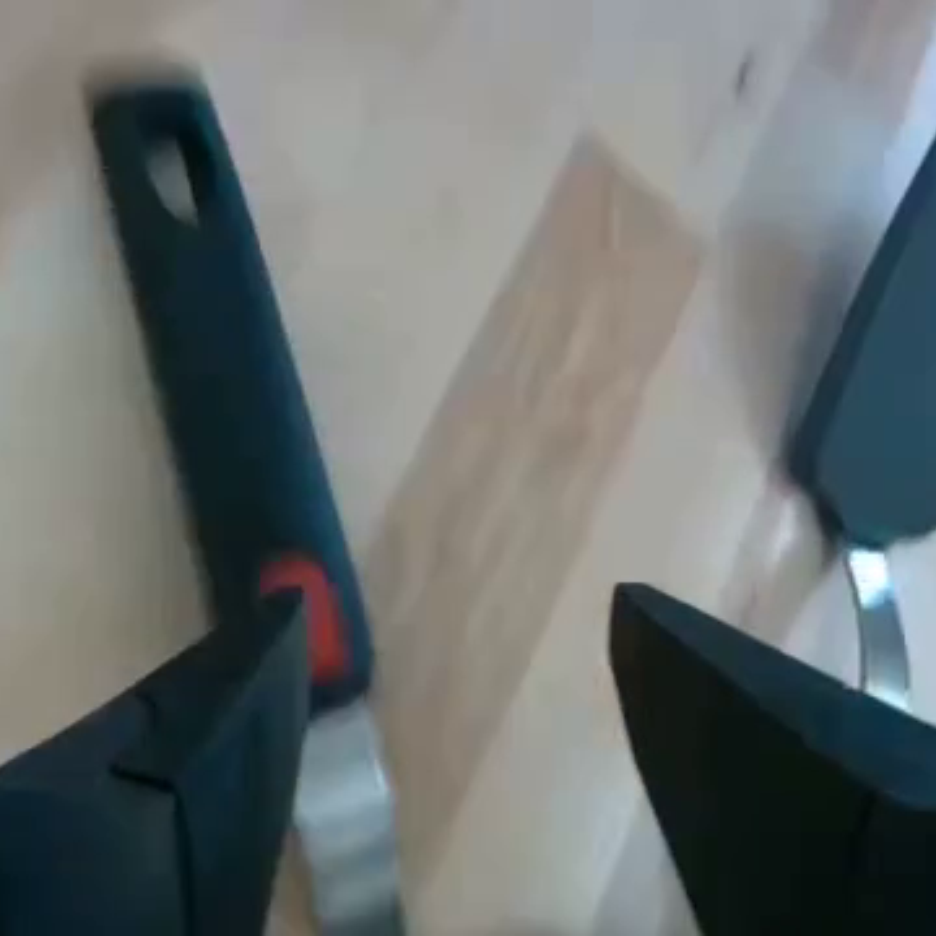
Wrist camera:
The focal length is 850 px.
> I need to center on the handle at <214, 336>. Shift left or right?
left
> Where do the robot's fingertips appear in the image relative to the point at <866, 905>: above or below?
above
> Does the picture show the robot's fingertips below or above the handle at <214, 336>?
below
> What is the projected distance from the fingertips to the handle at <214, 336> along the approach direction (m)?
0.049 meters
